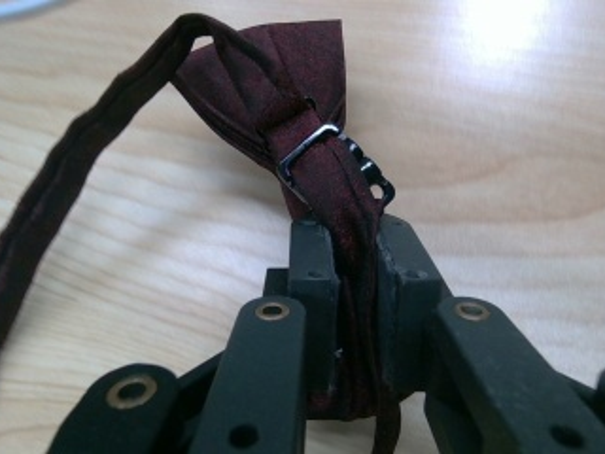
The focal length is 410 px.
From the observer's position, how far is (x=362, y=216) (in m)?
0.09

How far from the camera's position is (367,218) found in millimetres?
92

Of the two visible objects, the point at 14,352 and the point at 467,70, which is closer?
the point at 14,352

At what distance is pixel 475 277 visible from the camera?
119 mm

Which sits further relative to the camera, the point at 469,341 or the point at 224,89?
the point at 224,89

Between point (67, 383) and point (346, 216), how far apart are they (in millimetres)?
98

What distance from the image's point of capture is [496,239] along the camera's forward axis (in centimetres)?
12.3

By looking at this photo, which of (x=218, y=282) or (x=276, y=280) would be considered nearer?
(x=276, y=280)

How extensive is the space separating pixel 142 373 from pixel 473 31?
16.6cm

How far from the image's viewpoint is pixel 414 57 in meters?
0.16

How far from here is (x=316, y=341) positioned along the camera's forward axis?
7.6cm

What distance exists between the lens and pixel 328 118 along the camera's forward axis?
0.364 feet

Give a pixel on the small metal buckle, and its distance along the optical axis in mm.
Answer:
(320, 133), 98 mm

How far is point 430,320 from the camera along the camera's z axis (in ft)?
0.24

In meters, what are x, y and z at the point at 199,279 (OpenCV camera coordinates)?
(-0.032, 0.016, 0.131)

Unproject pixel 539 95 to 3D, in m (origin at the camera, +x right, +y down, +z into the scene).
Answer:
(0.084, -0.047, 0.142)

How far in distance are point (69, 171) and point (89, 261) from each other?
3.1 centimetres
